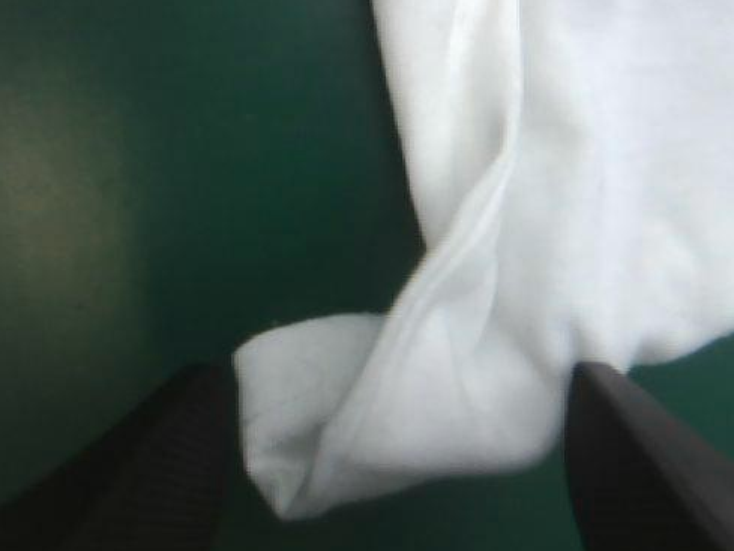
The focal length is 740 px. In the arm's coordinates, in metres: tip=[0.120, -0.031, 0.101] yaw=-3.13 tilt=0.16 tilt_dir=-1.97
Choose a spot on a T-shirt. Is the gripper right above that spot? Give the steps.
T-shirt: pixel (416, 410)
Going straight down, the gripper lands at: (406, 416)
Offset right in the image: about 0.001 m
Offset up in the image: about 0.003 m
Image right, in the arm's axes = (cos(yaw), sin(yaw)) = (cos(-3.13), sin(-3.13)) = (-1.000, -0.012)
Image up, in the arm's axes = (-sin(yaw), cos(yaw)) = (0.012, -1.000)
Move = offset right * image right + offset up * image up = 0.001 * (-1.000, -0.012) + 0.003 * (0.012, -1.000) = (-0.001, -0.003) m
Goal = tip + move = (0.120, -0.031) + (-0.001, -0.003) = (0.119, -0.034) m
Distance to move = sqrt((-0.001)^2 + (-0.003)^2) = 0.003 m
Lined up (within 0.02 m)? 0.003 < 0.02, so yes
